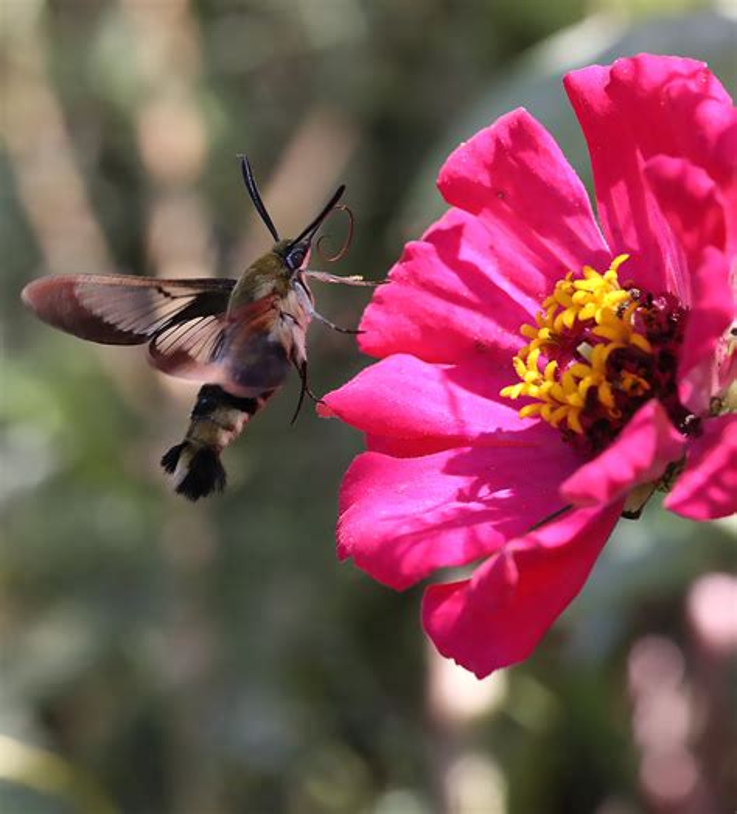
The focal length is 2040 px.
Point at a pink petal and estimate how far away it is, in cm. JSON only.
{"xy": [443, 505], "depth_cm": 21.5}
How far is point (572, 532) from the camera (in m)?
0.196
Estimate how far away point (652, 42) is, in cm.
27.4
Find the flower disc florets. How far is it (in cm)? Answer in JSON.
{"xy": [599, 356], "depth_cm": 22.1}
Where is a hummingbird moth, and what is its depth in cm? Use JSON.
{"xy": [206, 334], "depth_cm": 23.0}
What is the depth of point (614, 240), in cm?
22.9
